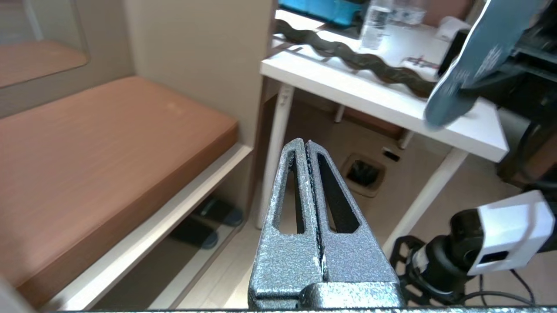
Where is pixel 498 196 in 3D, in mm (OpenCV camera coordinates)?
(1280, 205, 1623)

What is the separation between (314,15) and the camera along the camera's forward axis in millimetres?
1027

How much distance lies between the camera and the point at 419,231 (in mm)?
1288

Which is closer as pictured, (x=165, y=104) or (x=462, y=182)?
(x=165, y=104)

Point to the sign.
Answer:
(474, 64)

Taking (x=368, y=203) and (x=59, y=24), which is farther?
(x=368, y=203)

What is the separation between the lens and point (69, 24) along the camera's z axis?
74.7cm

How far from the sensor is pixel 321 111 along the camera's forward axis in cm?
191.1

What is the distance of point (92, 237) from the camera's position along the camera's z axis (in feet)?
1.667

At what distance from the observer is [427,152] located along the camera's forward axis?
1771mm

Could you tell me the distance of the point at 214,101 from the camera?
0.873 meters

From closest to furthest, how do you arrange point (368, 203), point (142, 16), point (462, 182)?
point (142, 16) < point (368, 203) < point (462, 182)

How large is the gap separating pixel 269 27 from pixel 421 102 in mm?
406

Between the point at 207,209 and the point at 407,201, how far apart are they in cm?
97.8

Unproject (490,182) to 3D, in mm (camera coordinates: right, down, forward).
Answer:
(1299, 128, 1705)

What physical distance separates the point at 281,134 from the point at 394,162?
1011mm

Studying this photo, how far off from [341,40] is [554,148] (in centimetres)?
146.7

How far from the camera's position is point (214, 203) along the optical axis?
1092 millimetres

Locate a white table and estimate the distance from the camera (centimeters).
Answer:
(382,100), 65.6 centimeters
